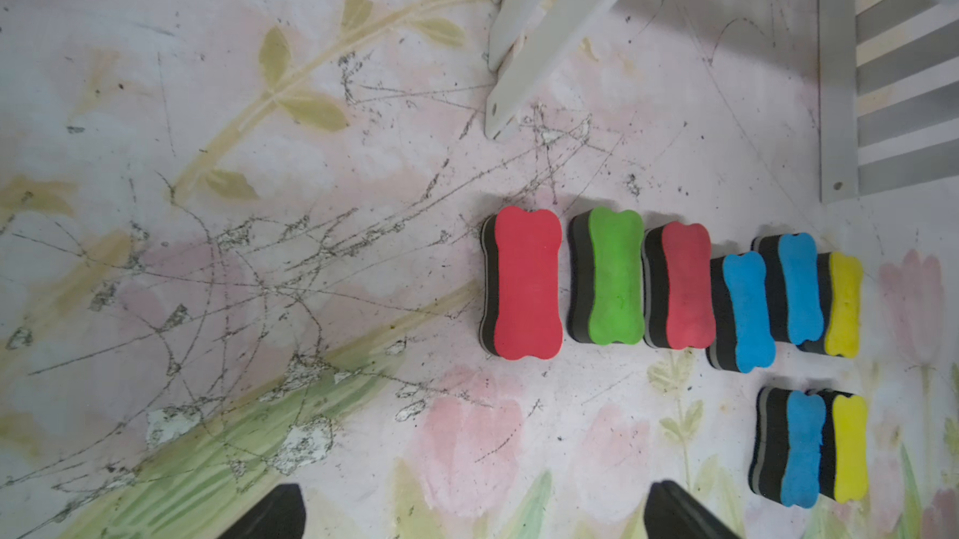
alignment offset from the gripper's centerline to the green eraser at x=606, y=235:
right by 0.072 meters, up by 0.027 meters
distance from fingertips to the red eraser at x=526, y=233:
0.122 meters
the green eraser at x=606, y=235 depth along approach from the fingertips:
0.129 meters
